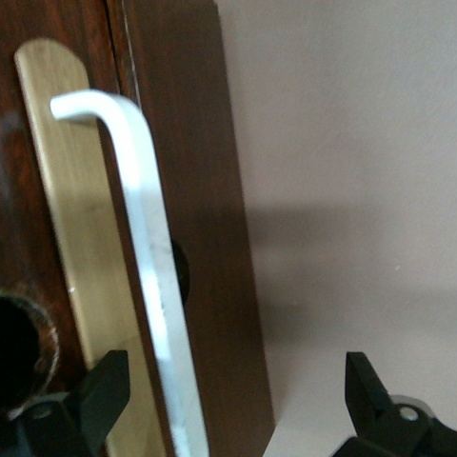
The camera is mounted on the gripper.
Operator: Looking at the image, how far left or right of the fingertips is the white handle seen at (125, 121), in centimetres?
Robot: It comes to 3 cm left.
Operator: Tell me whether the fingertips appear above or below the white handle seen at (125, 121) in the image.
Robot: The fingertips appear below the white handle seen at (125, 121) in the image.
